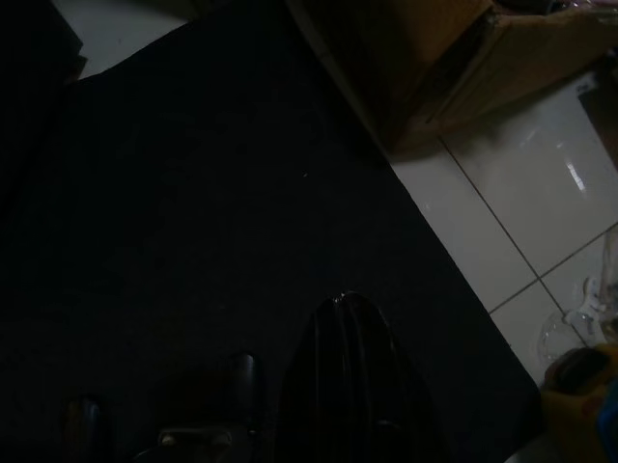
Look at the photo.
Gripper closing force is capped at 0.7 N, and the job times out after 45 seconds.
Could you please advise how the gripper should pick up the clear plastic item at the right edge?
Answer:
Grip it gently, since thin clear plastic could be crushed by a firm squeeze.
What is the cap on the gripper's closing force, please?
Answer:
0.7 N
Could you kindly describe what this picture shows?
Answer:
A dark gripper reaches over a large black surface, with a brown box, pale floor tiles, a clear plastic item and a yellow object along the right side.
I want to know how far point column 425, row 250 is from the camera.
Answer:
27 inches
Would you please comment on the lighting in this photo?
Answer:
The scene is very dim, so details in the dark areas are hard to make out.
Depth of the black floor mat located at column 213, row 193 from the viewer?
Answer:
26 inches
